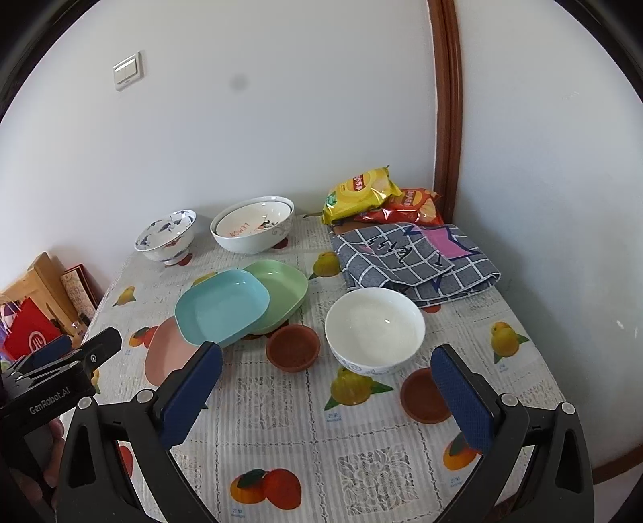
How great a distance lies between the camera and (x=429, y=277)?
0.378m

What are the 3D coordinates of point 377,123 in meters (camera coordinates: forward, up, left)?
(0.543, 0.386, -0.130)

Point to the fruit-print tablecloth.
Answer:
(289, 439)

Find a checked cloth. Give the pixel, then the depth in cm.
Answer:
(414, 260), 42.0 cm

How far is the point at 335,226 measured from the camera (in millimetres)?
560

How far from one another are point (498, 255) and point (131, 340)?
0.832 metres

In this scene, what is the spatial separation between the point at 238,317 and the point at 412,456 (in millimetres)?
302

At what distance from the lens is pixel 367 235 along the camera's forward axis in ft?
1.511

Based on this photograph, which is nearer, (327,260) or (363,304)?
(363,304)

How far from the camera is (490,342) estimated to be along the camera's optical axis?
0.304 m

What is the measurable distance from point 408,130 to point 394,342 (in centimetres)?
55.7

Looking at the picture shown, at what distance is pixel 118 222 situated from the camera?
21.91 inches

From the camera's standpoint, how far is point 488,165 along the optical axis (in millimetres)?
463

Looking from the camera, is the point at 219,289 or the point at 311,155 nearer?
the point at 219,289

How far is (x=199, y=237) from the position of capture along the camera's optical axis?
0.616 m

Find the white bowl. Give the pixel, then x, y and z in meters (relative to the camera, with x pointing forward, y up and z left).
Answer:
(375,330), at (0.324, -0.076, -0.065)

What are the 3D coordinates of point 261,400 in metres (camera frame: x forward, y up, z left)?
(0.281, -0.161, 0.084)

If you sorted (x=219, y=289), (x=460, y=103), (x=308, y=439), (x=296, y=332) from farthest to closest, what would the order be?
(x=460, y=103) → (x=219, y=289) → (x=296, y=332) → (x=308, y=439)

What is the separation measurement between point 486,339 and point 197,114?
2.466ft

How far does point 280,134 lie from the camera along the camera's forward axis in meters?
0.529
